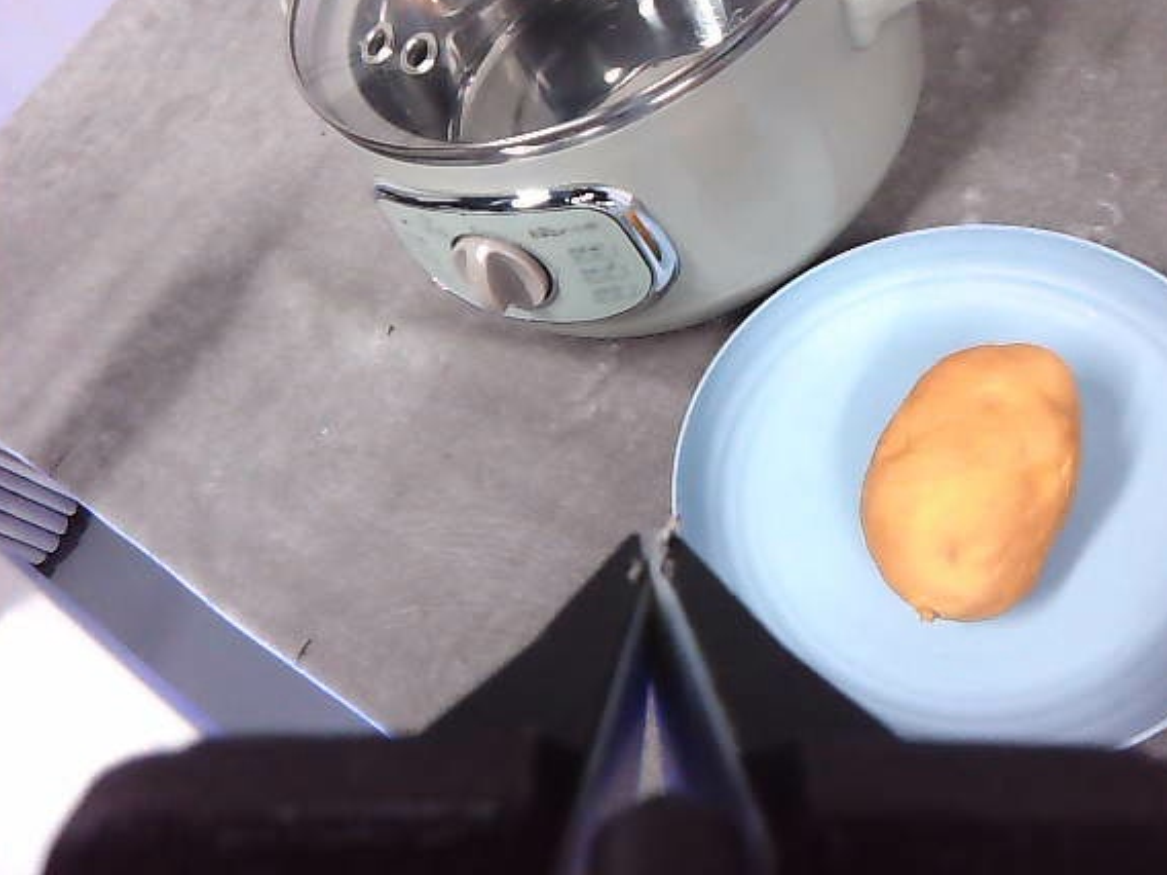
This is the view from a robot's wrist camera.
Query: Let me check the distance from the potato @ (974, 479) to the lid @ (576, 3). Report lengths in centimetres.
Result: 31.9 cm
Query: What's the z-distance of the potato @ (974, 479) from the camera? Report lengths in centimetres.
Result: 28.1 cm
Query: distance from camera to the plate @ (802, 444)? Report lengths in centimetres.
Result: 36.6 cm
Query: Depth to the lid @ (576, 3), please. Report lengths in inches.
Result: 18.4 in
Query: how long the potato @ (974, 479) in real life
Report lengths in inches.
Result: 3.7 in
